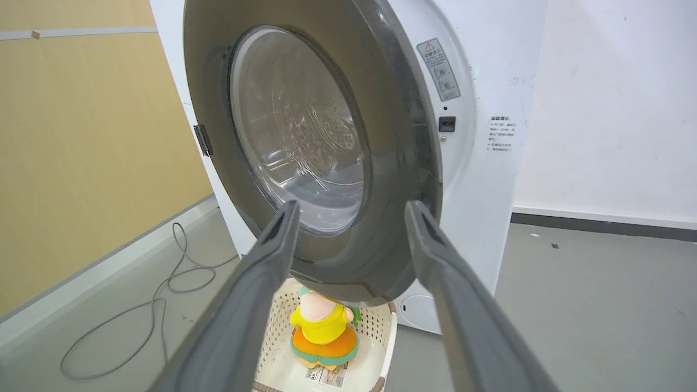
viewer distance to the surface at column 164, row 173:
40 inches.
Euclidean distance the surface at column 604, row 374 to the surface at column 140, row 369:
39 inches.
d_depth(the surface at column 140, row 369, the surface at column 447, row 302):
21 inches.
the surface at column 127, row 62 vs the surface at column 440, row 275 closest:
The surface at column 440, row 275.
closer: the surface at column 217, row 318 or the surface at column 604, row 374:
The surface at column 217, row 318.
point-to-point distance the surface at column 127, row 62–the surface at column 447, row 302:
47 inches.
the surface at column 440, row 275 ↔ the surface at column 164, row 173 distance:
47 inches.
